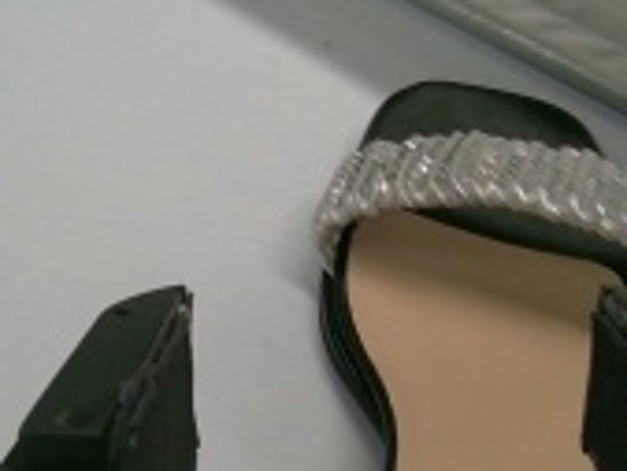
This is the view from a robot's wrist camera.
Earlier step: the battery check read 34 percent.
Which is nearer in depth, the point at <90, 120> or the point at <569, 309>?
=> point at <569, 309>
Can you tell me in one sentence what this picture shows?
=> A black sandal with a sparkly silver strap and a tan insole lies on a pale surface, with dark gripper jaws at the lower edges of the view.
Camera-to-point at <183, 135> range? Measure in m. Leave out the unit.
=> 0.277
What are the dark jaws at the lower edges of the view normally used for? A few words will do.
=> Gripping and picking up objects
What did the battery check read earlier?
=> The battery check read 34 percent.
How far does the sandal near <476, 413> lie from the point of view of this shot? Measure in m. Leave out the unit.
=> 0.187
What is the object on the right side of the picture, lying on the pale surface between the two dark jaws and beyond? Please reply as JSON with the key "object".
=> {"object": "sandal"}
How far away does the point at <365, 168> sit from the point where this was shot? Measure in m. Leave out the unit.
=> 0.226
